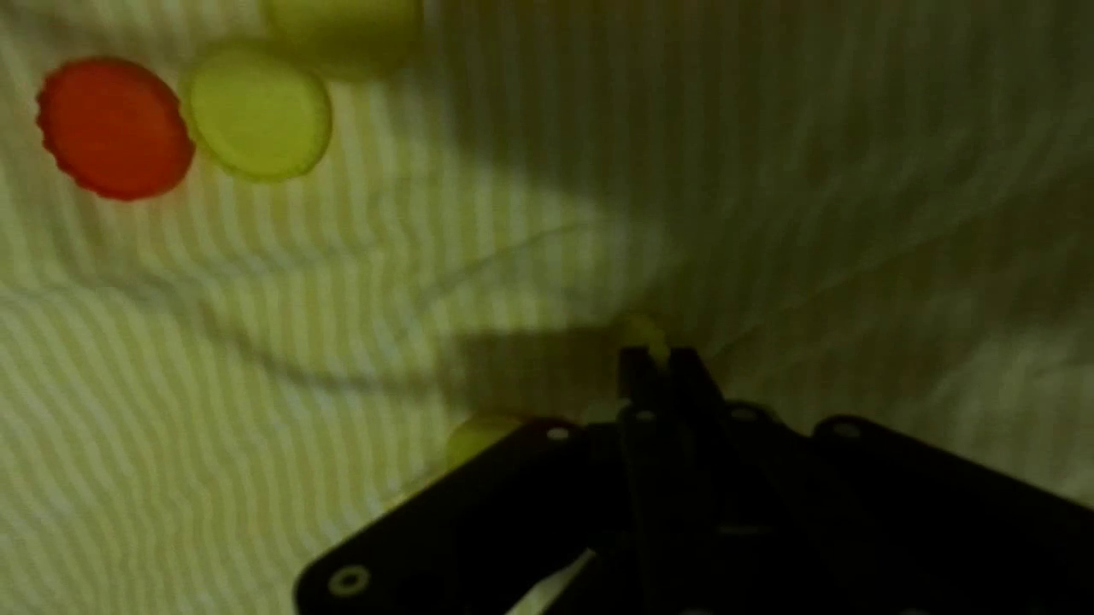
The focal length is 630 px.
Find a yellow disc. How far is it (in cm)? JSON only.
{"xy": [256, 103], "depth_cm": 14.6}
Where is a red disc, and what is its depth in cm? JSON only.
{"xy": [120, 143], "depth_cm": 14.9}
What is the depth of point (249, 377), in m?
0.184
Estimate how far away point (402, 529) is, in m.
0.094
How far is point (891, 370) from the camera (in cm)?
16.9
